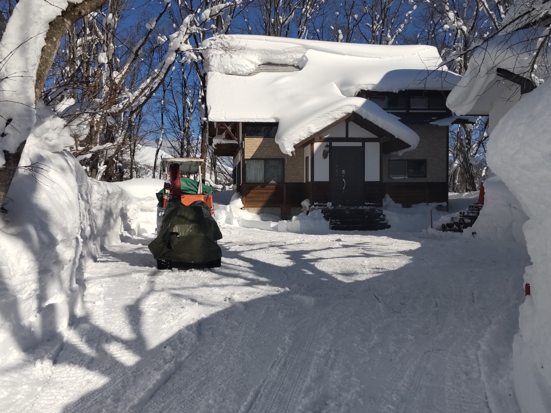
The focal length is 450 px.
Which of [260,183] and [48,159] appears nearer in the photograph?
[48,159]

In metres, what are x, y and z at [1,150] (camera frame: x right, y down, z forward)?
(-2.38, -0.49, 3.86)

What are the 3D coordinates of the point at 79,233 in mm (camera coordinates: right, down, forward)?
(-2415, 336, 5494)

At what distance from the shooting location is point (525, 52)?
5601mm

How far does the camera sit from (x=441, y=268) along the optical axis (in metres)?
7.23

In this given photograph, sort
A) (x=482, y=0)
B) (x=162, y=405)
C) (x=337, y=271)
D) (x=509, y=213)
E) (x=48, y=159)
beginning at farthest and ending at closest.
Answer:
(x=482, y=0)
(x=509, y=213)
(x=337, y=271)
(x=48, y=159)
(x=162, y=405)

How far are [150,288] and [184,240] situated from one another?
1.16 meters

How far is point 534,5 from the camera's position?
5.43 metres

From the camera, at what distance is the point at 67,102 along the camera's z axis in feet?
26.6

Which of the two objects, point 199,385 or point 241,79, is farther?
point 241,79

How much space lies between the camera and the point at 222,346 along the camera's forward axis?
3.85 meters

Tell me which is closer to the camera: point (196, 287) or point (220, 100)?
point (196, 287)

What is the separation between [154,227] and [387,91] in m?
12.1

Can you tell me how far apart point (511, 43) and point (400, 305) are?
219 inches

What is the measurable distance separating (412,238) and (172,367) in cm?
903

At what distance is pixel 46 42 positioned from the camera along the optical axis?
4.22 meters

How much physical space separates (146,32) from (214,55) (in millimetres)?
5810

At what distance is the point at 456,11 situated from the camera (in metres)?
24.5

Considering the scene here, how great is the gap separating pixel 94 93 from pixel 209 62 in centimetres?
1239

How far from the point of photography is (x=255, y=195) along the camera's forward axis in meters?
19.5

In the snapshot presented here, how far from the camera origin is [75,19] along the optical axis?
4.38 metres

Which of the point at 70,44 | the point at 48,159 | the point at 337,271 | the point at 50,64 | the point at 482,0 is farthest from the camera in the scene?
the point at 482,0

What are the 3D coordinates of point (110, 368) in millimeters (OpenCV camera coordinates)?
(-1252, 1229, 3391)
